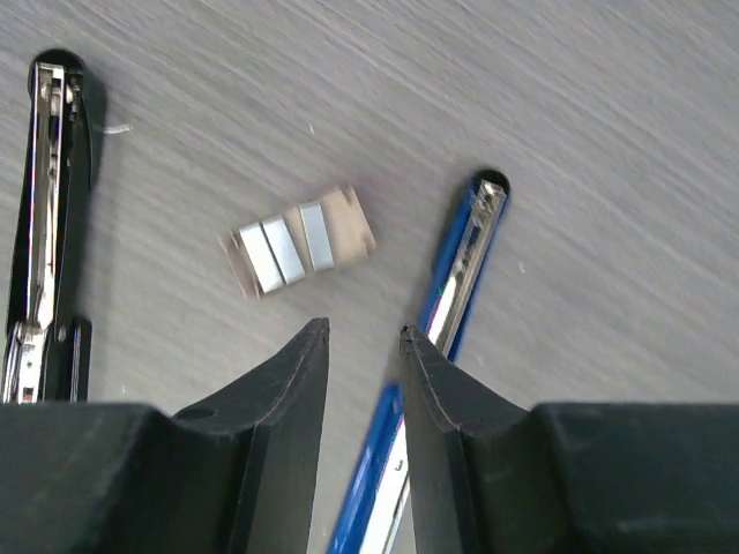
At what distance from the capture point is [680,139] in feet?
0.963

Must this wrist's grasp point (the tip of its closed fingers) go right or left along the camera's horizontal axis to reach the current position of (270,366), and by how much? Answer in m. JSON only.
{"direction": "left", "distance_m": 0.020}

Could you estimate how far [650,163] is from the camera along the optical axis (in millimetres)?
291

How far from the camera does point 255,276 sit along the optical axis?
0.259m

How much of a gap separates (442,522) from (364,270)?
207mm

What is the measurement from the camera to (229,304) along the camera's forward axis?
0.261 meters

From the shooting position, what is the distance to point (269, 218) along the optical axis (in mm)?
262

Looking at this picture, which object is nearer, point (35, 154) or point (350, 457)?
point (35, 154)

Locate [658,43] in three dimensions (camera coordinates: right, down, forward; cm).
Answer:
(18.6, -15.1, 28.9)

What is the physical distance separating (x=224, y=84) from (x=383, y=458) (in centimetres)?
23.2

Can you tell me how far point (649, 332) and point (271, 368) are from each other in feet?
0.931

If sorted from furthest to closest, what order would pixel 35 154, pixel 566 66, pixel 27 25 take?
pixel 566 66 → pixel 27 25 → pixel 35 154

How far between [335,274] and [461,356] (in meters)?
0.093

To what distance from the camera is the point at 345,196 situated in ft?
0.876

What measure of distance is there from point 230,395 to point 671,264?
0.310m

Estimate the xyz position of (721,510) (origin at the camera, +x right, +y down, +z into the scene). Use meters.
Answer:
(0.023, 0.015, 0.029)

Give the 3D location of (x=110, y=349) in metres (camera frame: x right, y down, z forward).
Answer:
(-0.148, 0.041, 0.254)

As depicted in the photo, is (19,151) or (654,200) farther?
(654,200)

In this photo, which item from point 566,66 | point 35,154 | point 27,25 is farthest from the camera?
point 566,66

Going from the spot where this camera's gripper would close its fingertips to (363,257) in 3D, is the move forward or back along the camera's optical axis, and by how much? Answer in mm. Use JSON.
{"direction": "forward", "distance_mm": 121}

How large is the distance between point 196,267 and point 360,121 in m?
0.128

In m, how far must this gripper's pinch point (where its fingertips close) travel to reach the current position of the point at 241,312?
0.134

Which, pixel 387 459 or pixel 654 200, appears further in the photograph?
pixel 654 200

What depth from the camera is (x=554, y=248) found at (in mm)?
285

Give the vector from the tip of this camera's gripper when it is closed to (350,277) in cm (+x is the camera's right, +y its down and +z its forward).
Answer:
(-1.0, -1.7, 12.0)

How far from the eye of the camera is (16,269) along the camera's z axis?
224 mm

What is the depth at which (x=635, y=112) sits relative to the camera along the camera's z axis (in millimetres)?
289
